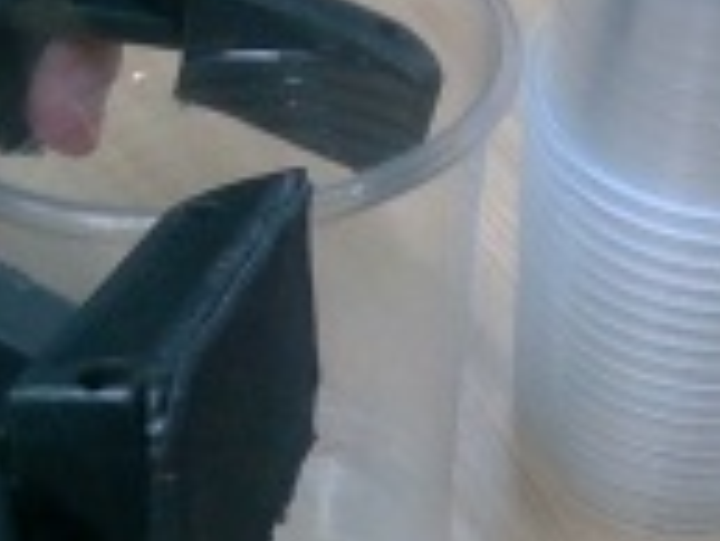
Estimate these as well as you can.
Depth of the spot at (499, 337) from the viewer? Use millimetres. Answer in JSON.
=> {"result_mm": 284}
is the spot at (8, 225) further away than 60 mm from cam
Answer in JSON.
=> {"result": true}
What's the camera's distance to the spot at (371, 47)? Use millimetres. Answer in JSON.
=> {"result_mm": 174}
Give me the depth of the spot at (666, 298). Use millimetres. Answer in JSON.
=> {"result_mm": 194}
